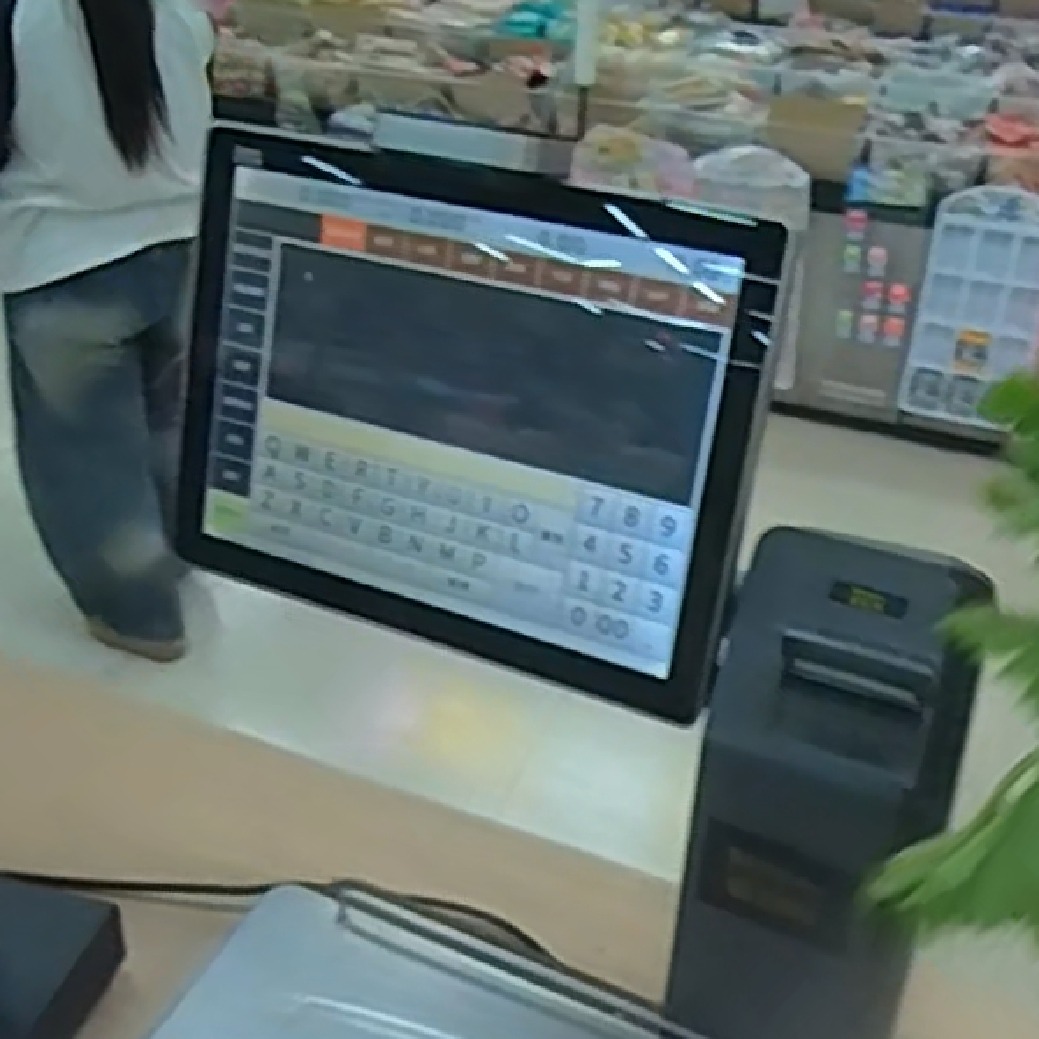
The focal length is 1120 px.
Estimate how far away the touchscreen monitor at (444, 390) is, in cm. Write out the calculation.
Endpoints: (189, 369), (756, 471)
Real span ≈ 32.4 cm
Span in pixels = √((756 - 189)² + (471 - 369)²) = 576 px
Distance = focal length × real span / span in pixels = 1120 × 32.4 / 576 = 63.0 cm
